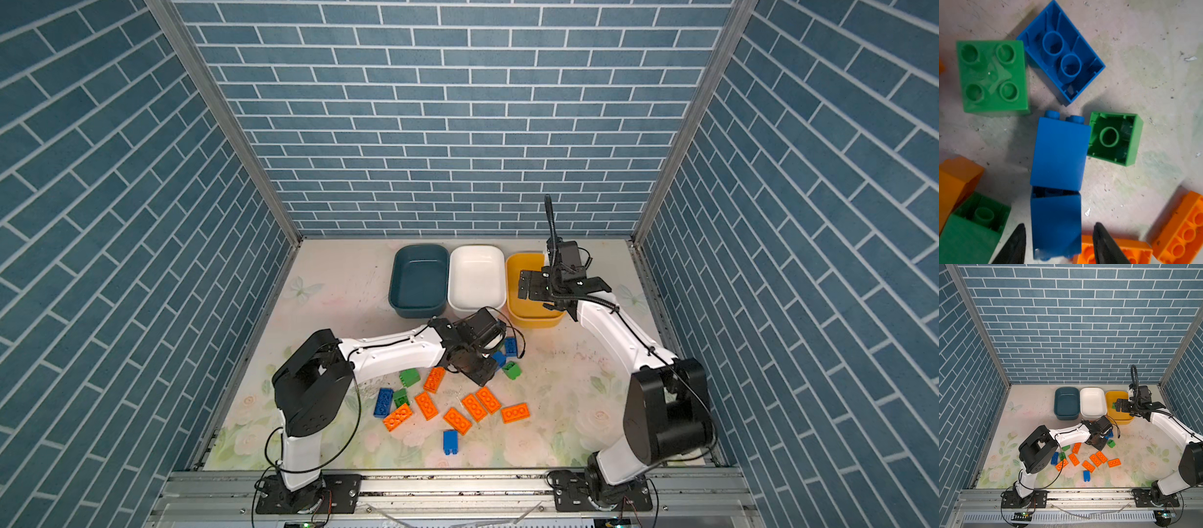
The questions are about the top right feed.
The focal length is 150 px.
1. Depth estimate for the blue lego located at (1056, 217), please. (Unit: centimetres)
approximately 8.3 cm
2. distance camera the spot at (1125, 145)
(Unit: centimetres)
approximately 10.4 cm
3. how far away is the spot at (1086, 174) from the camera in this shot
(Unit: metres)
approximately 0.123 m
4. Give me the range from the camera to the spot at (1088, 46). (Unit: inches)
approximately 3.7 in
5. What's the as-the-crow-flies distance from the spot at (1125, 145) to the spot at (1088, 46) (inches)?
approximately 2.5 in
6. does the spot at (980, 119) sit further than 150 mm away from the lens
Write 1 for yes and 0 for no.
0
